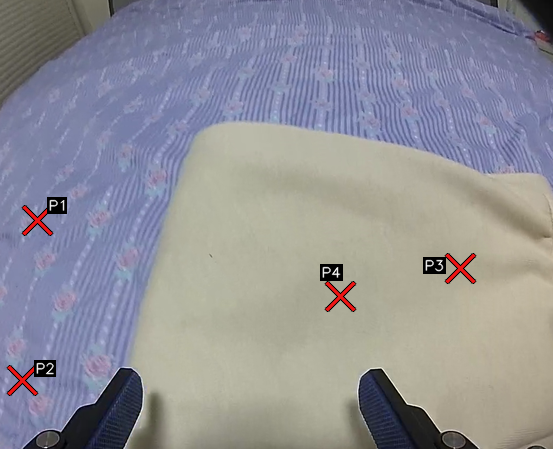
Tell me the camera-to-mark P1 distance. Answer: Looks like 28.0 cm.
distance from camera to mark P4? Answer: 15.0 cm or so.
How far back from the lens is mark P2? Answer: 16.1 cm or so.
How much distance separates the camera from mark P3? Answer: It's roughly 16.1 cm from the lens.
